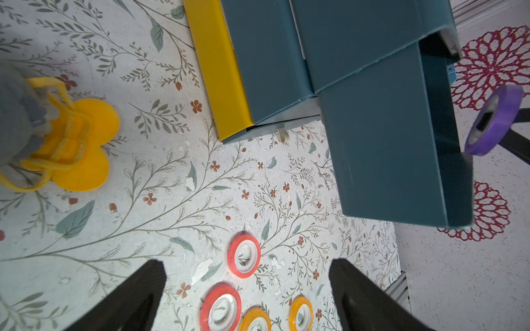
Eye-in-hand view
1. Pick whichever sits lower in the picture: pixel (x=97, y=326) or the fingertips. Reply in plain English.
Pixel (x=97, y=326) is lower in the picture.
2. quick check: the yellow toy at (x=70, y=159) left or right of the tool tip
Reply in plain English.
Left, that's it.
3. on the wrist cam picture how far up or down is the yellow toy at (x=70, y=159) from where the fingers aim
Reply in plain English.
The yellow toy at (x=70, y=159) is 0.020 metres up.
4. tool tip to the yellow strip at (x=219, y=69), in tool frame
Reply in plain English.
Head 0.038 metres to the left, 0.082 metres up and 0.179 metres forward.
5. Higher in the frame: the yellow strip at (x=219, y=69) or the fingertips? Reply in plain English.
The yellow strip at (x=219, y=69) is higher in the frame.
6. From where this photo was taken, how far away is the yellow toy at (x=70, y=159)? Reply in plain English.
Close to 0.158 metres.
